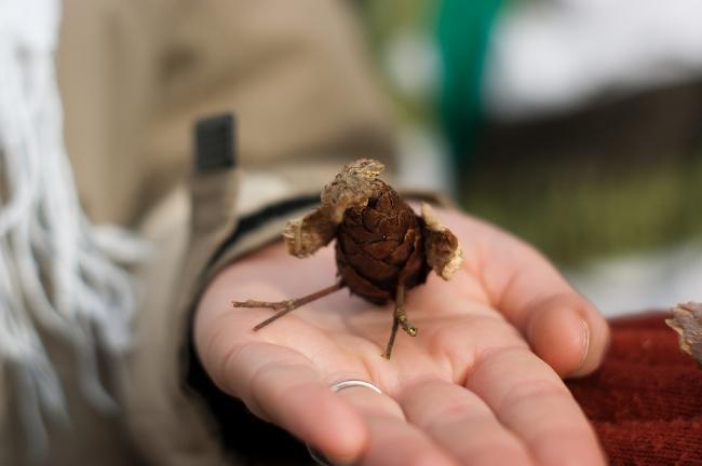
Q1. What width must the gripper clear to close on the brown pine cone body? [centimetres]
A1. Looks like 2.2 centimetres.

Q2. Could you estimate how far the brown bark piece at x=441, y=245 is from the camera? [centimetres]
A2. Roughly 27.3 centimetres from the viewpoint.

Q3. Next, the distance between the pine cone figure at x=369, y=243 and the brown pine cone body at x=380, y=246. [centimetres]
A3. Looks like 0.3 centimetres.

